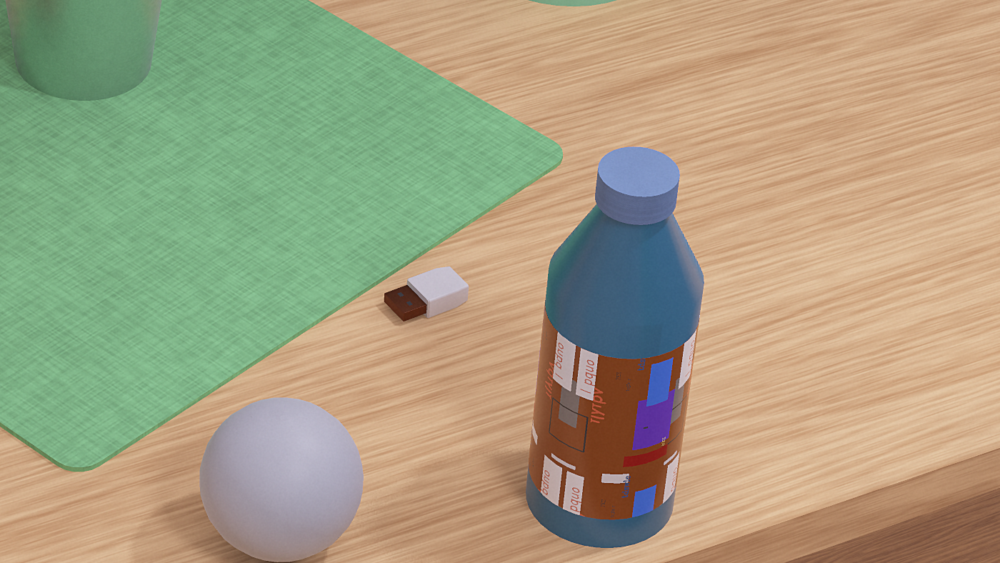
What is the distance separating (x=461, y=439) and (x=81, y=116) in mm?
258

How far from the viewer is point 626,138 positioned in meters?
1.63

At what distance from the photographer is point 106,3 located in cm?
158.4

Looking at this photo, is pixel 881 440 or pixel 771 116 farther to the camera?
pixel 771 116

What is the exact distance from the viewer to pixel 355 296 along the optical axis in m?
1.53

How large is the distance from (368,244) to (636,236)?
234 millimetres

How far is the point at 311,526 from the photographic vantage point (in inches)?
54.11

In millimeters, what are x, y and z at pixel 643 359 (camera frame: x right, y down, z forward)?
(53, 29, 1368)

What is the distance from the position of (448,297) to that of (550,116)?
0.485 ft

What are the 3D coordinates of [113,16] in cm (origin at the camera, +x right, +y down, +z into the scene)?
(-16.6, -11.4, 159.1)

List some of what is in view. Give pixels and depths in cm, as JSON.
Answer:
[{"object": "plug", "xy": [428, 294], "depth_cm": 152.3}]

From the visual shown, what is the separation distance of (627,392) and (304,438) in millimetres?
121

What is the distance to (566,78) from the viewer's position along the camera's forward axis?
1.67m

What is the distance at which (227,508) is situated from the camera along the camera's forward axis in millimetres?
1375

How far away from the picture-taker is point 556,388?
54.72 inches

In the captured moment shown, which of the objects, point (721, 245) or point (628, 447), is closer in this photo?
point (628, 447)

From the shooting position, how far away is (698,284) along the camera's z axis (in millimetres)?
1372

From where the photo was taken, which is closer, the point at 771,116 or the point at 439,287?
the point at 439,287
